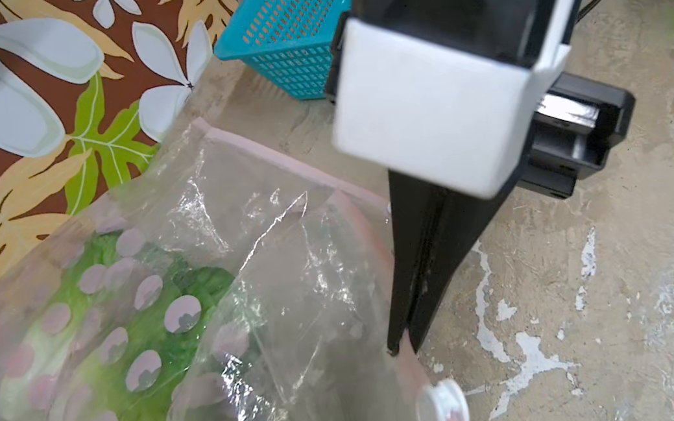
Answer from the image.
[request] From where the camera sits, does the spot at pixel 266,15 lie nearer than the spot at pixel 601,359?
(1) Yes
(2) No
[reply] 2
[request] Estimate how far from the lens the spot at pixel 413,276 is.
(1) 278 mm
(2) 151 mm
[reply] 2
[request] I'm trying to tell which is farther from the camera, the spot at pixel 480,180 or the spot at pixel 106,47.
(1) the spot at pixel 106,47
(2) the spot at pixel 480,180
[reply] 1
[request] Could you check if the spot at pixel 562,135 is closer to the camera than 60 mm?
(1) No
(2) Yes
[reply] 1
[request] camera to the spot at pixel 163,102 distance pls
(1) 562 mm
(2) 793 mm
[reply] 2
